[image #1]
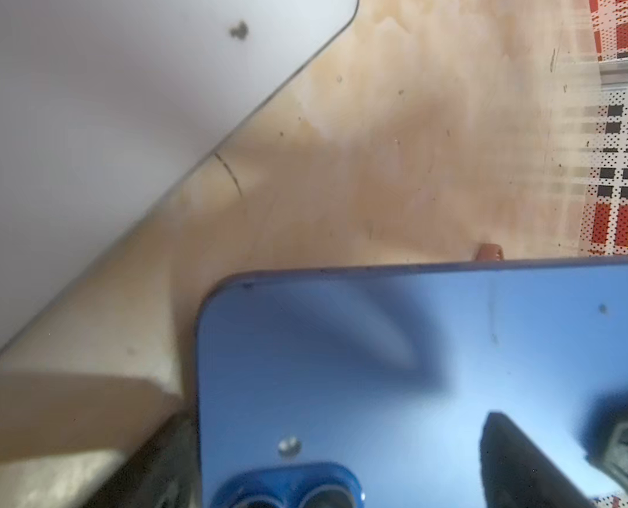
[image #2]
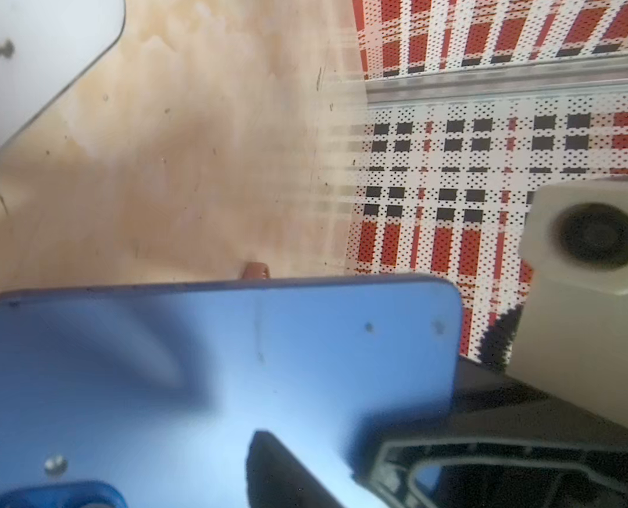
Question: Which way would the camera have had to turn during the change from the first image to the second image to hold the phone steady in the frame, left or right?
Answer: left

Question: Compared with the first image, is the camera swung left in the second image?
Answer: no

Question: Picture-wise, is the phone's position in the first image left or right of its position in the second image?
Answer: right

